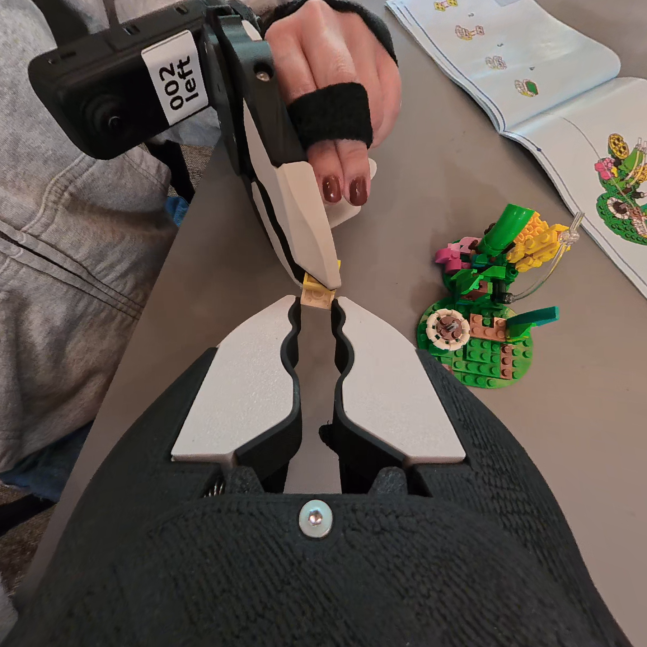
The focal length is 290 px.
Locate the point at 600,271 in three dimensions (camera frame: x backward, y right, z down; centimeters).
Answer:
(-22.0, 20.7, -4.0)

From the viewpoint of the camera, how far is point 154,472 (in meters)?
0.06

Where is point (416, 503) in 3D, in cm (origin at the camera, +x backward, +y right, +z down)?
(-5.3, 1.7, 3.2)

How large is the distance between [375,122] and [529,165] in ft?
0.57

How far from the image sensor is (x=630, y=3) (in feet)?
0.94

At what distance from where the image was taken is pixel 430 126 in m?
0.26

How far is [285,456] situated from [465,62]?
372 millimetres

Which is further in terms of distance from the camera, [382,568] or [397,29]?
[397,29]

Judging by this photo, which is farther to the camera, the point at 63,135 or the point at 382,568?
the point at 63,135

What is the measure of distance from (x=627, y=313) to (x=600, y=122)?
0.16 m

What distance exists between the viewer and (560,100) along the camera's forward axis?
25.4 centimetres

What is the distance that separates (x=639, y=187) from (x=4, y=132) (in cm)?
42.9

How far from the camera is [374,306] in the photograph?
217 millimetres

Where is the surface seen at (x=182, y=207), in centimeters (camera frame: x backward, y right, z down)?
(-37.2, -18.6, -15.2)

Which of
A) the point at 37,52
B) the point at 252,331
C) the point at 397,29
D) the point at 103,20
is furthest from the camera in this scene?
the point at 397,29

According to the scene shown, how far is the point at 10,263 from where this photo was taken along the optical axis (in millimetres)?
158

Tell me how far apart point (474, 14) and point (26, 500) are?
30.97 inches

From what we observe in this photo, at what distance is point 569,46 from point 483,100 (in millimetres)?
107

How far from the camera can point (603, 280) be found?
218mm

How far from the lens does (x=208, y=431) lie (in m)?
0.07

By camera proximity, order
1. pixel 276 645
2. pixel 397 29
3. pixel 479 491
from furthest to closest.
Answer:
pixel 397 29, pixel 479 491, pixel 276 645

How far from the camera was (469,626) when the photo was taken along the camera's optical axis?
0.04 metres

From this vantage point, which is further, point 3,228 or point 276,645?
point 3,228
